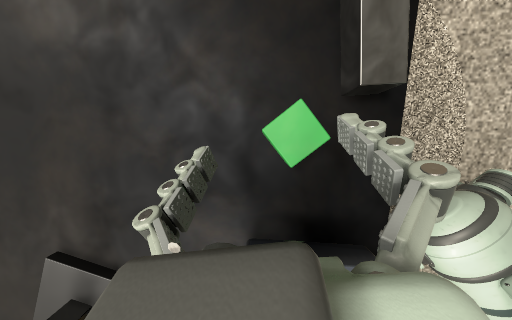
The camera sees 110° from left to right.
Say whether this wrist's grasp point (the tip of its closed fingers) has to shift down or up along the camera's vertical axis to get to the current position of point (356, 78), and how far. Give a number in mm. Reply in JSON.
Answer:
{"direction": "up", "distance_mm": 79}

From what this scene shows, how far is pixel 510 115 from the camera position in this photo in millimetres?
1001

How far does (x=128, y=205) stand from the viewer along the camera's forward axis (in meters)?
0.273

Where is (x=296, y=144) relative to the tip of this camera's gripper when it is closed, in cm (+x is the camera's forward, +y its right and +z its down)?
(5.0, 3.2, -0.6)

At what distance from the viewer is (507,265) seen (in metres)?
0.451

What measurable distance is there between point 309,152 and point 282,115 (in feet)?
0.166

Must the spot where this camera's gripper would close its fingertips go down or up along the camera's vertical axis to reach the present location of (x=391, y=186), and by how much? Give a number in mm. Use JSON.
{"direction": "down", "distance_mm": 24}

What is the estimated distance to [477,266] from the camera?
46.5 centimetres

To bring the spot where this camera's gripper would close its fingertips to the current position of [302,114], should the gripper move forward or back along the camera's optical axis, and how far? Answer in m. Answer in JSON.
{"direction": "forward", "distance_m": 0.046}

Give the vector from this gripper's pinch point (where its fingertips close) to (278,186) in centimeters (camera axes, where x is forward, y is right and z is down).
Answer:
(11.2, 2.0, 5.0)

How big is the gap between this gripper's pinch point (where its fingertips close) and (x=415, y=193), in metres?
0.098

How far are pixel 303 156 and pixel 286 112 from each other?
52mm

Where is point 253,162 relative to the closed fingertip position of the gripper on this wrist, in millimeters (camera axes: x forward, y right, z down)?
(110, -16, 15)

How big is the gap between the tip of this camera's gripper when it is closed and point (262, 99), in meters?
0.123

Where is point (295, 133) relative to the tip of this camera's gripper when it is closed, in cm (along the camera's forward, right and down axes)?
(4.9, 3.1, -1.8)

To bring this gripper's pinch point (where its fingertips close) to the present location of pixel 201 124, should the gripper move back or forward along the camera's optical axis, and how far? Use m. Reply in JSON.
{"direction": "forward", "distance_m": 0.106}

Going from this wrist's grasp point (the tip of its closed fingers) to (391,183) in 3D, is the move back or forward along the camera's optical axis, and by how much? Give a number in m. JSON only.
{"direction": "back", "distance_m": 0.068}

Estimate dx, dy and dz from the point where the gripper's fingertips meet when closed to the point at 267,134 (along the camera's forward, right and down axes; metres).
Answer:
(0.050, 0.000, -0.017)

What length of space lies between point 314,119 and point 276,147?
51 millimetres

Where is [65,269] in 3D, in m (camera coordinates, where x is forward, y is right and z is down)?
(0.269, -0.286, 0.164)
